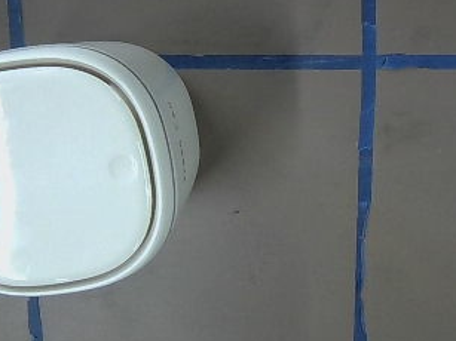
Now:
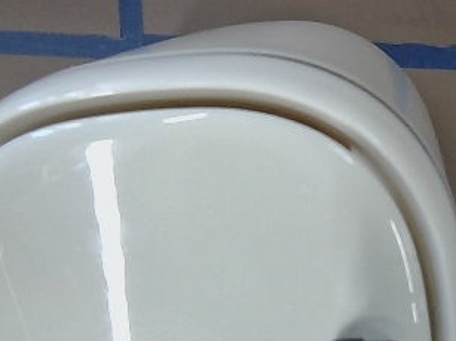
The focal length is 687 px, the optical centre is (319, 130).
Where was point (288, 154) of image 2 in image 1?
[77, 86]
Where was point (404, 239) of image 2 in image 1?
[129, 120]
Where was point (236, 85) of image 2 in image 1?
[54, 57]
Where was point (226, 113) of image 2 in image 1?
[50, 69]
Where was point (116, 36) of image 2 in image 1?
hidden
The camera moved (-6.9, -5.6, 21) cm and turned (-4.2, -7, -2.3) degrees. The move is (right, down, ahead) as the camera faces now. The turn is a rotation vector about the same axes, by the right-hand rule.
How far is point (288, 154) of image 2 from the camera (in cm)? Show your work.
In image 1: (77, 86)
Lens distortion: small
With the camera's turn undone = (77, 86) rotated by (4.2, 7, 2.3) degrees = (169, 30)
Shift in y = 30 - 154 = -124 px
Pixels from centre = 30 - 130 = -100 px
Depth = (focal length * move down - pixels from centre * move ahead) / shift = (687 * (-5.6) - (-100) * 21) / (-124) = (-3847.2 - (-2100)) / (-124) = -1747.2 / (-124) = 14.1 cm
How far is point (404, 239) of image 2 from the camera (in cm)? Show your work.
In image 1: (129, 120)
Lens distortion: small
With the camera's turn undone = (129, 120) rotated by (4.2, 7, 2.3) degrees = (218, 65)
Shift in x = 218 - 404 = -186 px
Pixels from centre = 218 - 319 = -101 px
Depth = (focal length * move right - pixels from centre * move ahead) / shift = (687 * (-6.9) - (-101) * 21) / (-186) = (-4740.3 - (-2121)) / (-186) = -2619.3 / (-186) = 14.1 cm
